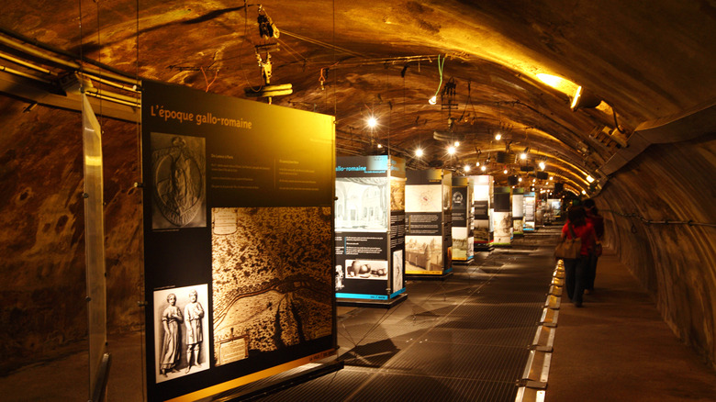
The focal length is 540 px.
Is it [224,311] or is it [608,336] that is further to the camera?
[608,336]

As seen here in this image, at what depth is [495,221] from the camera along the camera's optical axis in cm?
2438

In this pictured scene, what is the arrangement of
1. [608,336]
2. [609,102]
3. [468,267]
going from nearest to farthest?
1. [609,102]
2. [608,336]
3. [468,267]

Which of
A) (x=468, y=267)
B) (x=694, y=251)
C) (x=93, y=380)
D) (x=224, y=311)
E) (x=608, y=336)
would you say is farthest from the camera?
(x=468, y=267)

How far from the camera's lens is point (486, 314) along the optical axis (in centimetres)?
898

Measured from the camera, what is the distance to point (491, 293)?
36.4ft

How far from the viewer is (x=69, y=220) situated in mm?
7301

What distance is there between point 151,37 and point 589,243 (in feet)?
25.5

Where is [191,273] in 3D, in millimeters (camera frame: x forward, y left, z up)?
(3555, 1101, -476)

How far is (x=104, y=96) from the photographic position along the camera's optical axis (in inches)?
221

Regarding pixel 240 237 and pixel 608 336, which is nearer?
pixel 240 237

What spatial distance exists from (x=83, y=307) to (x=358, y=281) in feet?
14.1

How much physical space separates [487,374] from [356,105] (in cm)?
832

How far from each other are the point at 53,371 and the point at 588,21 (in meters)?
6.85

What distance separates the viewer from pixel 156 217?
336 cm

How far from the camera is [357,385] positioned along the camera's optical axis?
549 cm

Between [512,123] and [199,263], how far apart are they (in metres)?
13.9

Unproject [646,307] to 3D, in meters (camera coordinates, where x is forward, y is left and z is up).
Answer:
(9.30, -5.00, -1.85)

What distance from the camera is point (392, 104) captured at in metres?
13.4

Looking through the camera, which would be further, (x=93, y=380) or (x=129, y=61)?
(x=129, y=61)

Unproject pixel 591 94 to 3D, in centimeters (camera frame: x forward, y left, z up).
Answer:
(542, -236, 108)

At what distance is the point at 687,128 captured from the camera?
3.38 m

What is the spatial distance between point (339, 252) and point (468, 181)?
8.93 metres
